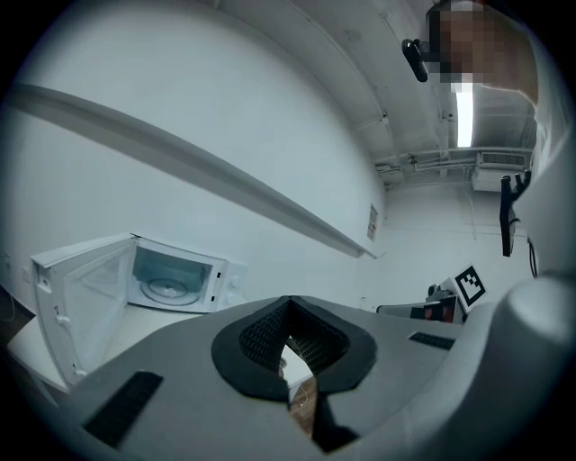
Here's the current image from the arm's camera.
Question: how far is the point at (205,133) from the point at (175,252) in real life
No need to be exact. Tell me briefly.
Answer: Somewhere around 62 centimetres.

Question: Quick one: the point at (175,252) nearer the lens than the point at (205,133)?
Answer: yes

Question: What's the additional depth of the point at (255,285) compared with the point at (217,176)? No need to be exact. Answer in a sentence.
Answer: It's 19 centimetres deeper.

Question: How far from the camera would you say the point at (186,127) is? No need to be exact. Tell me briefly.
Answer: 49 centimetres or so.

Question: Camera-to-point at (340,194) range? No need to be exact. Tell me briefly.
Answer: Roughly 135 centimetres.

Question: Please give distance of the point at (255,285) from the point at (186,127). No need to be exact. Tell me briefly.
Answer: Straight line: 109 centimetres.

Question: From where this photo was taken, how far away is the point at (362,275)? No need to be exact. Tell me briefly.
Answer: Close to 213 centimetres.

